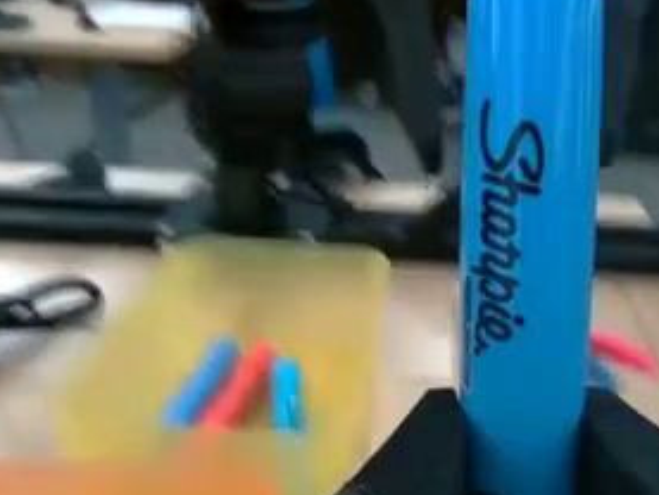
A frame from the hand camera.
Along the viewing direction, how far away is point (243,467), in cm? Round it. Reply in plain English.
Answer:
Depth: 29 cm.
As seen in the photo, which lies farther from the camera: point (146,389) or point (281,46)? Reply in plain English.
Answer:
Point (146,389) is farther.
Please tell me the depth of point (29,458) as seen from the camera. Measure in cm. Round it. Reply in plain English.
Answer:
I'd say 40 cm.
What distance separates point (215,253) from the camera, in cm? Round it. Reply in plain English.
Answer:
Point (215,253) sits about 49 cm away.
